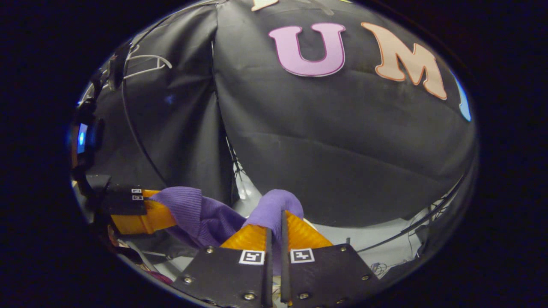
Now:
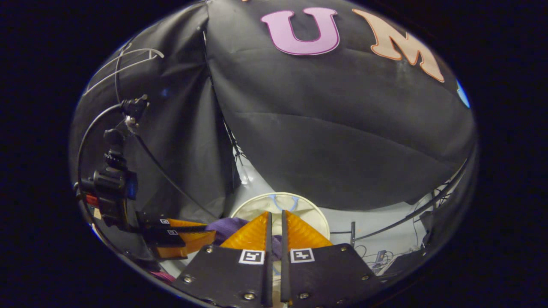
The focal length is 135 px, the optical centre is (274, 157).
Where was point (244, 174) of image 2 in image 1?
[243, 190]
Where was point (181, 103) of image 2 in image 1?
[186, 117]
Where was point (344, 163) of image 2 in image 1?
[342, 183]
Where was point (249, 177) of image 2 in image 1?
[248, 192]
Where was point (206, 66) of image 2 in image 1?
[212, 81]
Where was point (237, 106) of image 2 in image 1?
[240, 124]
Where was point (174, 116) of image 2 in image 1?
[178, 129]
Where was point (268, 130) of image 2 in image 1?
[269, 149]
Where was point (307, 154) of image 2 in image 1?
[305, 174]
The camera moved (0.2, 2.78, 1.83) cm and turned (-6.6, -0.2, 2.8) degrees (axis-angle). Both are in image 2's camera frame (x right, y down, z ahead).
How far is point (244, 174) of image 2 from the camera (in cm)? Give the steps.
Same point in image 1: (243, 190)
Lens distortion: too large to triangulate
Depth by eye ≈ 107.2 cm
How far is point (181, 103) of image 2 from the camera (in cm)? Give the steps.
Same point in image 1: (186, 117)
Lens distortion: too large to triangulate
Depth by eye ≈ 43.9 cm
